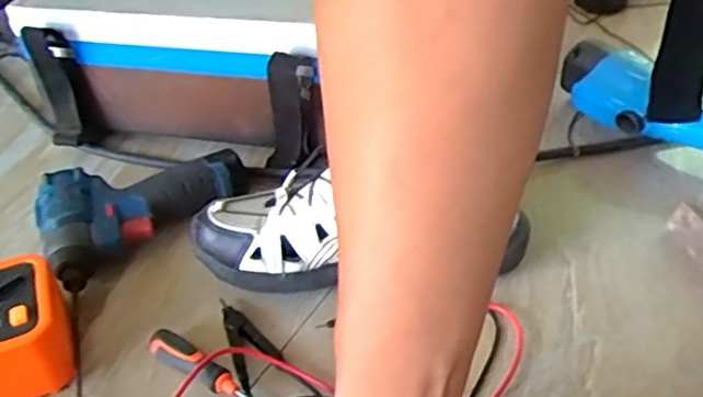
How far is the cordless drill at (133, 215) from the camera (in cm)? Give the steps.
Edge pixels: (50, 265), (236, 153)
Actual span ≈ 20.4 cm
Span in the image = √((236 - 50)² + (265 - 153)²) = 217 px
Focal length ≈ 700 px
Depth = focal length × actual span / span in the image = 700 × 20.4 / 217 = 65.8 cm
